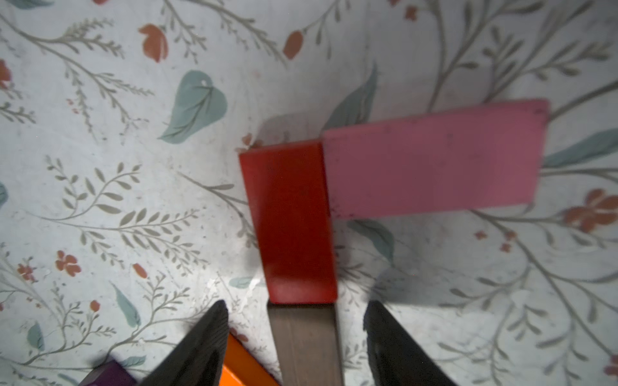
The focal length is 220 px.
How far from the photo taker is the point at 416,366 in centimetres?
6.1

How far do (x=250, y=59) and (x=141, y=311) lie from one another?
144mm

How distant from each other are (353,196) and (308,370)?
0.273 ft

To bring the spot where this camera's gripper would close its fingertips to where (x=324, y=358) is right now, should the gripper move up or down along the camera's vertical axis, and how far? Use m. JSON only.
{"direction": "down", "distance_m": 0.020}

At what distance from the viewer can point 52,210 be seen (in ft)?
0.37

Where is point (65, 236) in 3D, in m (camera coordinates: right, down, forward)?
(-0.128, 0.024, 0.118)

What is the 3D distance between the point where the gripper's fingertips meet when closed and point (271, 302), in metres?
0.01

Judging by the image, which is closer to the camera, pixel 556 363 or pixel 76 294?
pixel 556 363

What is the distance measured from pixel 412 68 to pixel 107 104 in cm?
11.9

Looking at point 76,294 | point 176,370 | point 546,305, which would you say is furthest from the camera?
point 76,294

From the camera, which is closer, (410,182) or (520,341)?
(410,182)

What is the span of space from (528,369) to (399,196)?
11.0 cm

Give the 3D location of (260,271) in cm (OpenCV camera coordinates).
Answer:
(-1.9, 3.7, 10.6)

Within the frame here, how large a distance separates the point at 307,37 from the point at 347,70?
17mm

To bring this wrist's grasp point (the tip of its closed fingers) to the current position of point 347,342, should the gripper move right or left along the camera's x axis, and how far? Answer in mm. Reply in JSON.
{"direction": "right", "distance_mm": 24}

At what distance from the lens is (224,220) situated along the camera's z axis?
0.328ft

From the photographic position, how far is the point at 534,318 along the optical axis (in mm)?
91

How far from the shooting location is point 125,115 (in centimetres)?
9.1

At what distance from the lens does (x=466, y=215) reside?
0.08 meters

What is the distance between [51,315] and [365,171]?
0.22 m

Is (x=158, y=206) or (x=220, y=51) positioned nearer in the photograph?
(x=220, y=51)

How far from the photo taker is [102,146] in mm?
97

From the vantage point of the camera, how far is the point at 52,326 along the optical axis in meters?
0.15

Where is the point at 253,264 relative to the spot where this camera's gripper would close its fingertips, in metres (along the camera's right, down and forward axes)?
(-0.023, -0.017, 0.010)

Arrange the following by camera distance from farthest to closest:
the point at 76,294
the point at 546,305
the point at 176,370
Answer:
the point at 76,294 → the point at 546,305 → the point at 176,370

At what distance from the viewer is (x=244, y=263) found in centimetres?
10.6

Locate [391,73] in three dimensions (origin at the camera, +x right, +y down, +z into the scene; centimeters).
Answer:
(3.1, -3.6, 7.2)
